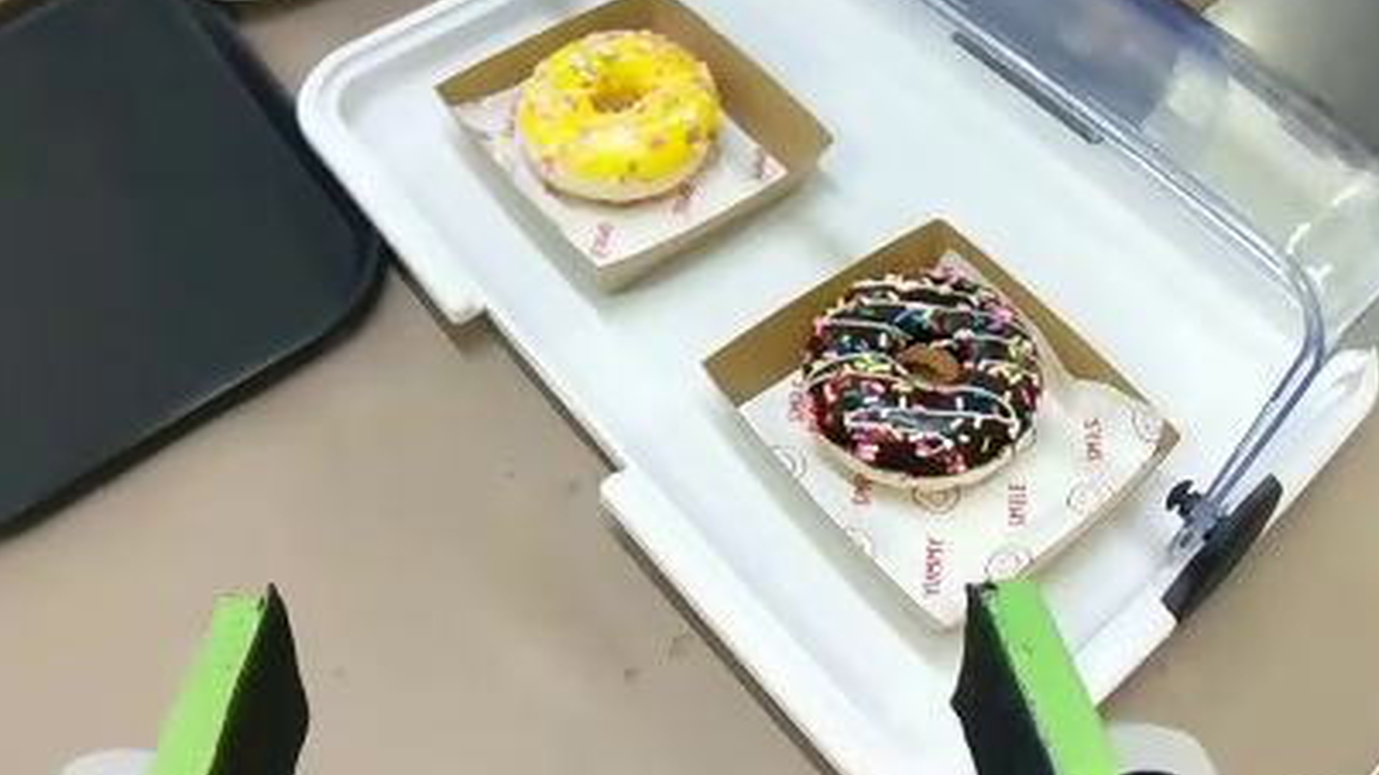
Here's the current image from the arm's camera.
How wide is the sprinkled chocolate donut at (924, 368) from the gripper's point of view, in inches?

3.6

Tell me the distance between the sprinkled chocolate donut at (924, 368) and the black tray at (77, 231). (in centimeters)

40.6

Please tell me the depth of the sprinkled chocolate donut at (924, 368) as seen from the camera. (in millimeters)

475

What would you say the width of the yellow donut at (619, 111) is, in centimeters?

9.0

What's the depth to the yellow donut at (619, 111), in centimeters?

58.0

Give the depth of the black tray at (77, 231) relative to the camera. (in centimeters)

55.6

